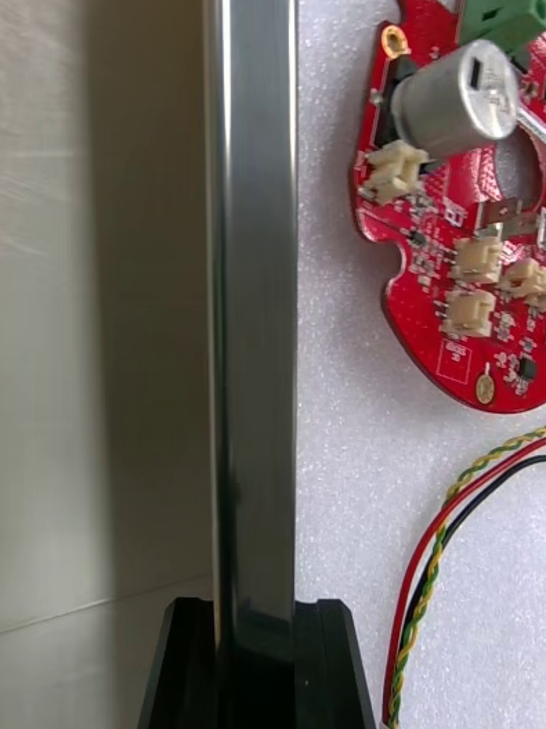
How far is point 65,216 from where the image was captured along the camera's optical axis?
10.3cm

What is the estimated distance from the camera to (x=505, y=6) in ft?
0.41

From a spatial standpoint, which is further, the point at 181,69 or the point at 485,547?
the point at 485,547

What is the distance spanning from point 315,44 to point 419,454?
11.4 centimetres

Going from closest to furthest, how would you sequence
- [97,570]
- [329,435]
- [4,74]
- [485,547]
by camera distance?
[4,74] < [97,570] < [329,435] < [485,547]

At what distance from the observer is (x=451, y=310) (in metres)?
0.14

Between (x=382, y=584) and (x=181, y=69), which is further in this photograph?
(x=382, y=584)

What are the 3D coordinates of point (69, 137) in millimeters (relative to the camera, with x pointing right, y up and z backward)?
(-38, 43, -101)

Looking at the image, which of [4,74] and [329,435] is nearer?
[4,74]

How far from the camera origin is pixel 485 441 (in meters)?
0.18

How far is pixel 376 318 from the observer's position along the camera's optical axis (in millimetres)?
147

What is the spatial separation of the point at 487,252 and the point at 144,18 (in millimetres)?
96

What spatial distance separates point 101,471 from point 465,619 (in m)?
0.14

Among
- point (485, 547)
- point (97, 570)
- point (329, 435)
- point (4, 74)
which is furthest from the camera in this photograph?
point (485, 547)

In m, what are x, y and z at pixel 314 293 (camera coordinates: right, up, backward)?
(0.010, 0.018, -0.137)

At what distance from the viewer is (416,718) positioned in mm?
182

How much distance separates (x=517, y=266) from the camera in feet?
0.47

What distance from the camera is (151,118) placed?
0.11m

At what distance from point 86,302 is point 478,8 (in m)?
0.12

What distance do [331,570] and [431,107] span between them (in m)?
0.12

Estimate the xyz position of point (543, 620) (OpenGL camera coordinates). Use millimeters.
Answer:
(102, -96, -209)

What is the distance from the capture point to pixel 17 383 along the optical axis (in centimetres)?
10.4

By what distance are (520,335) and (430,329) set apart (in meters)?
0.03
